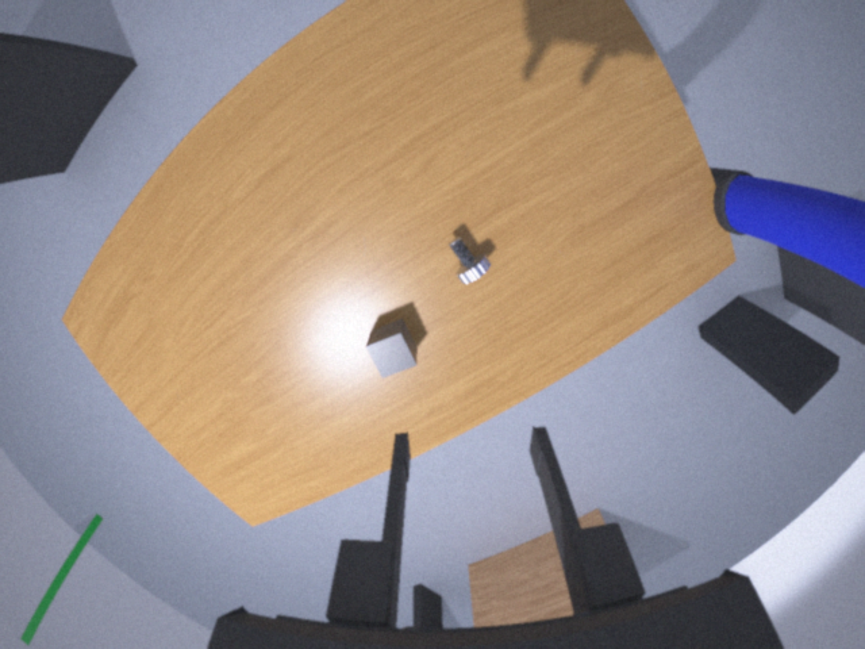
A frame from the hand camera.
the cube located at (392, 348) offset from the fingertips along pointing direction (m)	0.257
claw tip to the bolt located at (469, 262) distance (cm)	28.0
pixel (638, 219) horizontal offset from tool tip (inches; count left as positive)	-9.2
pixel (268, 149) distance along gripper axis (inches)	11.9
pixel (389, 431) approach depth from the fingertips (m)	0.296
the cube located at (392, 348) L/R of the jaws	left
